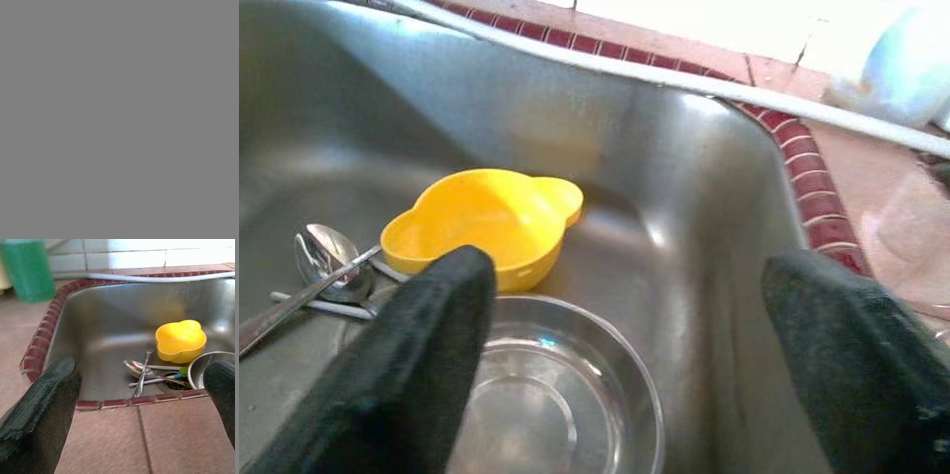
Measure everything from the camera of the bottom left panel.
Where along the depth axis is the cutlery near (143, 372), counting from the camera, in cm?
38.9 centimeters.
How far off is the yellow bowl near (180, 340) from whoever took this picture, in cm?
It's roughly 41.4 centimeters from the lens.
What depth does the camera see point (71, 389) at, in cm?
About 8.6 centimeters.
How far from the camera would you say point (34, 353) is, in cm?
20.9 centimeters.
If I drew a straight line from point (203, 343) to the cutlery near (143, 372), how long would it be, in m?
0.138 meters
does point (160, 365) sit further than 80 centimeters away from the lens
no
